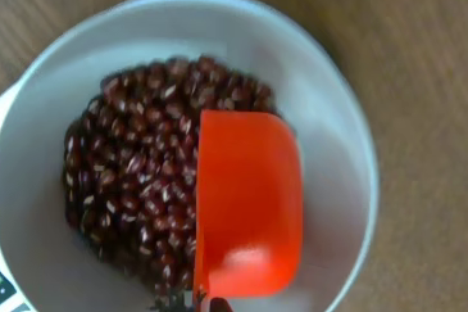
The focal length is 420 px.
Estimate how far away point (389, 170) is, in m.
0.21
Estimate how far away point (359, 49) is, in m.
0.20
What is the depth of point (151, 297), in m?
0.17
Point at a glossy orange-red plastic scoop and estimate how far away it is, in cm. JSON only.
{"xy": [250, 186], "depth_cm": 10.6}
